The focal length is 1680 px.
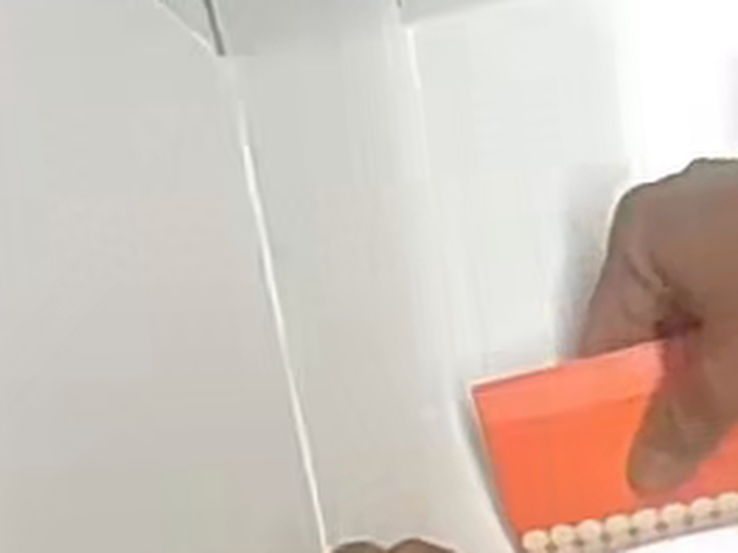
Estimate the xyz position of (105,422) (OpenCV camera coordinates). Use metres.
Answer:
(-0.080, 0.044, 0.519)

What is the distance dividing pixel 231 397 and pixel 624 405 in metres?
0.12

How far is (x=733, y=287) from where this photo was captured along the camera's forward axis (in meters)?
0.44

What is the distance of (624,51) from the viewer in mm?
543

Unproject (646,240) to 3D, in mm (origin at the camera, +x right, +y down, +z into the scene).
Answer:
(78, -10, 467)

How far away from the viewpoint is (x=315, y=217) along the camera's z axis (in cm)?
53.9

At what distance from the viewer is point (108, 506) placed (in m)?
0.52

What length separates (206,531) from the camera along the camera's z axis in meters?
0.52

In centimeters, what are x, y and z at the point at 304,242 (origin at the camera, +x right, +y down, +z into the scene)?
(-2.0, -1.1, 53.7)

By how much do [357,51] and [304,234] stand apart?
2.43 inches

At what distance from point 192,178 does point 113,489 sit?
0.328 feet

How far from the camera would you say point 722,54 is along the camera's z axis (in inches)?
21.23

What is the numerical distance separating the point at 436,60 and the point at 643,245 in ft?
0.37

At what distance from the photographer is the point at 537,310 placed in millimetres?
539

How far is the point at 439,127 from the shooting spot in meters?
0.54

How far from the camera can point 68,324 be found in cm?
52.4

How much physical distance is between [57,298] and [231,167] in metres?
0.07
